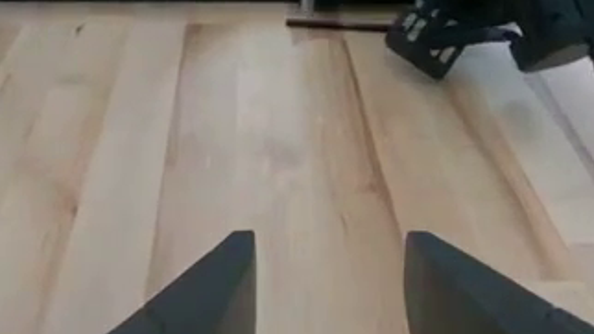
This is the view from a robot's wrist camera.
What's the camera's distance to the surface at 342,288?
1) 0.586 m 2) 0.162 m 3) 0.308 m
3
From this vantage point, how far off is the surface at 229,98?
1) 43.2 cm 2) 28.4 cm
1
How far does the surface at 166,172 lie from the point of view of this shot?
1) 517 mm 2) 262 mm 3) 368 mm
3
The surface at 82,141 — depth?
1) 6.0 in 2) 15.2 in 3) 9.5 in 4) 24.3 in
2
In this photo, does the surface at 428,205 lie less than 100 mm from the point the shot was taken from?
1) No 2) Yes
1
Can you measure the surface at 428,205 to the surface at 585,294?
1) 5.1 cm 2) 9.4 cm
2
